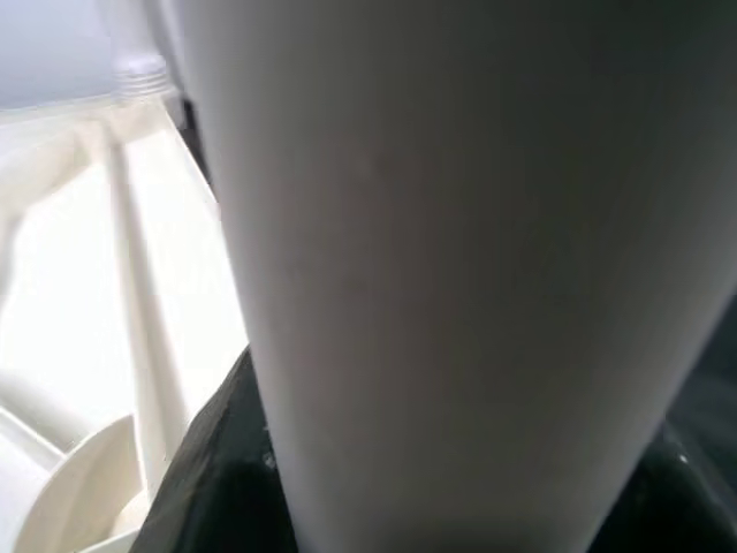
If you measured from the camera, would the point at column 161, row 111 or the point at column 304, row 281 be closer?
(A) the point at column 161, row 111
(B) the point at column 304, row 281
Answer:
B
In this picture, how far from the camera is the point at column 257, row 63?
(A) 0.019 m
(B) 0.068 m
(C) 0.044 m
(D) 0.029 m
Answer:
C
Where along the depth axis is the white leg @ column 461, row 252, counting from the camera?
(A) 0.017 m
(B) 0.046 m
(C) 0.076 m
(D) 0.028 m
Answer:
B
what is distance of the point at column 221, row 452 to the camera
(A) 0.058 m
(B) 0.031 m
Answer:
A
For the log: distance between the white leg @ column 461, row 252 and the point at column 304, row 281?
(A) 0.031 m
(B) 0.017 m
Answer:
B
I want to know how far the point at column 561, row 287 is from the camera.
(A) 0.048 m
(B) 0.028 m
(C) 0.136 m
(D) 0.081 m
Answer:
A
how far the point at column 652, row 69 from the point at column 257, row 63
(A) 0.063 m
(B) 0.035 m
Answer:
B
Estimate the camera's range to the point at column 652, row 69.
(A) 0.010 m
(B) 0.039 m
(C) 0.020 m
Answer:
B
